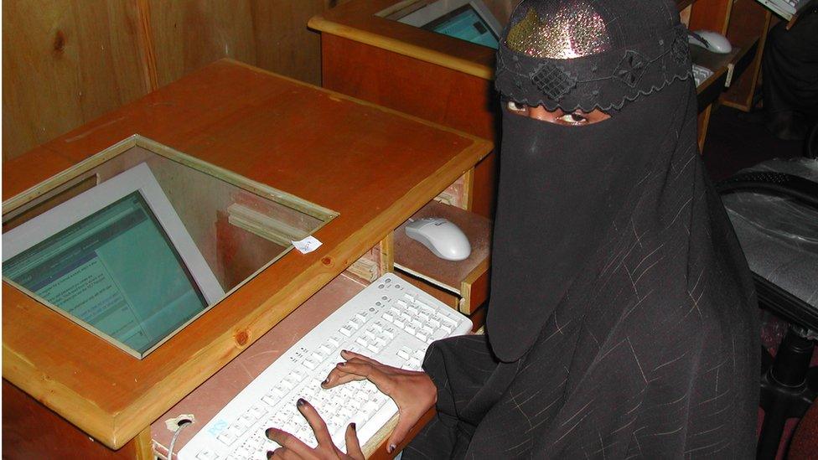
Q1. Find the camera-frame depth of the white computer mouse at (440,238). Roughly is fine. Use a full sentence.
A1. The range from the camera to the white computer mouse at (440,238) is 2.0m.

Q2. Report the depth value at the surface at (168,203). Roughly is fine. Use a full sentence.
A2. The z-distance from the camera to the surface at (168,203) is 1.9m.

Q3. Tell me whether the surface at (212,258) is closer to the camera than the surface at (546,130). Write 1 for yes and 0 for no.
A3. 0

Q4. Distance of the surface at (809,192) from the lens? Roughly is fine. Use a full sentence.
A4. The camera sees the surface at (809,192) at a depth of 2.2m.

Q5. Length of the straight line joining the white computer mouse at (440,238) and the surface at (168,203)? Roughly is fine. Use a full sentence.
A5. The surface at (168,203) lies at a distance from the white computer mouse at (440,238) of about 0.4m.

